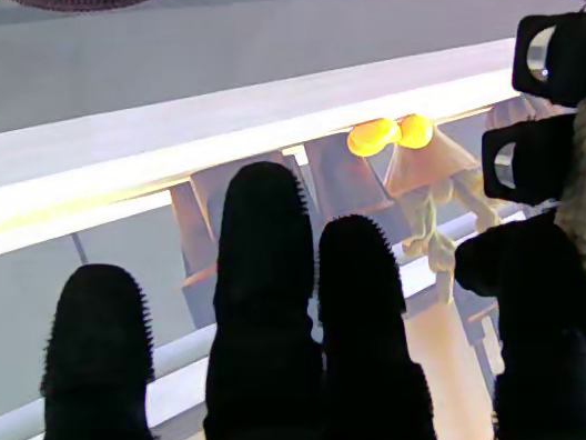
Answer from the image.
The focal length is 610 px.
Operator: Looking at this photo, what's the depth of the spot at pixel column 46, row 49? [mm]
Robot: The spot at pixel column 46, row 49 sits about 411mm away.
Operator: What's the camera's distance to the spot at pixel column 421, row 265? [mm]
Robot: Roughly 521mm.
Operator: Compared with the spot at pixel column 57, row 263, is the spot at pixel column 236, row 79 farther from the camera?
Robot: yes
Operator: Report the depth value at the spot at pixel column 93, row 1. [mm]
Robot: It's about 378mm away.
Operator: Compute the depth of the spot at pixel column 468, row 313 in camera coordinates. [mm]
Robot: Close to 538mm.
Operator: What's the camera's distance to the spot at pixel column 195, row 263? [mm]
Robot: About 430mm.
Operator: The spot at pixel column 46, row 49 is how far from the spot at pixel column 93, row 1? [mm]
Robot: I'd say 55mm.
